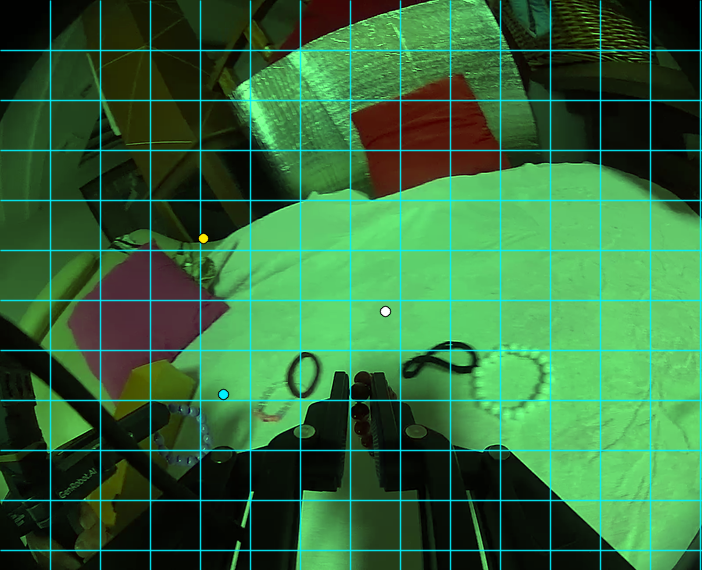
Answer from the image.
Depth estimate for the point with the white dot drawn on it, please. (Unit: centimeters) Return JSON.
{"estimate_cm": 29.7}
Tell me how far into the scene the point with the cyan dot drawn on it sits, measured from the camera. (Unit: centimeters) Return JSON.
{"estimate_cm": 31.9}
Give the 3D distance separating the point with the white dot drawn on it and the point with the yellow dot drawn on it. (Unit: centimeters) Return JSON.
{"estimate_cm": 97.9}
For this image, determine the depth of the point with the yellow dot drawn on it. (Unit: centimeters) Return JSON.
{"estimate_cm": 95.9}
